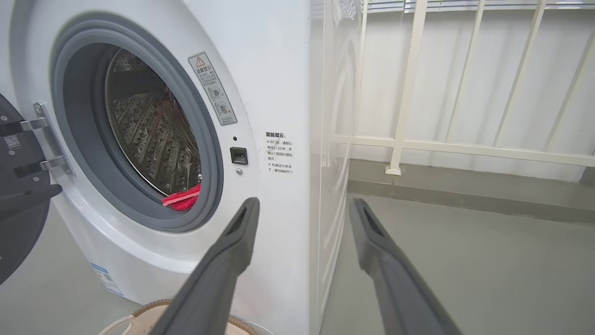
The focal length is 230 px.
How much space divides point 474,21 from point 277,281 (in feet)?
3.65

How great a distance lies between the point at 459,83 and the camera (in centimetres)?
94.0

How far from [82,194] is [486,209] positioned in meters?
1.37

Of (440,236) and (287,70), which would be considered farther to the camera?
(440,236)

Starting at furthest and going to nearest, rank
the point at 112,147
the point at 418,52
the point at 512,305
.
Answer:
1. the point at 418,52
2. the point at 512,305
3. the point at 112,147

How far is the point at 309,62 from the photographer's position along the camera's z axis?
0.20 metres

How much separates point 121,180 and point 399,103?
1.07 m

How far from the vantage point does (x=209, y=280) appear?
6.4cm

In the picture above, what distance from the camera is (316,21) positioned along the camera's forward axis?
0.20m

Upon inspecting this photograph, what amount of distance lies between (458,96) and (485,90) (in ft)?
0.42

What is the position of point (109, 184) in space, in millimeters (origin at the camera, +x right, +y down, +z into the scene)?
(-358, 32, 436)

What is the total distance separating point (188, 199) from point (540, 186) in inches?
56.59

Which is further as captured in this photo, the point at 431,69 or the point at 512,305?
the point at 431,69

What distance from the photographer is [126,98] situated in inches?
21.86

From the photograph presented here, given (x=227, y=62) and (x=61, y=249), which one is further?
(x=61, y=249)

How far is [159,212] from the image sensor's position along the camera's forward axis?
43.8 centimetres

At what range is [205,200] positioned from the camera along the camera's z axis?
34.2 centimetres

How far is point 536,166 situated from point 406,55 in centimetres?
82.9

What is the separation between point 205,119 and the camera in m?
0.29

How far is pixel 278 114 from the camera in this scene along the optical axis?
0.757 ft

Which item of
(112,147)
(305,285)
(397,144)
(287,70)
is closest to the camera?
(287,70)

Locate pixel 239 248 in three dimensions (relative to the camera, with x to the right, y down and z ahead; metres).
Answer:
(-0.019, 0.028, 0.078)

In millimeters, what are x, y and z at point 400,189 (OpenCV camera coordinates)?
(495, 101, 1044)
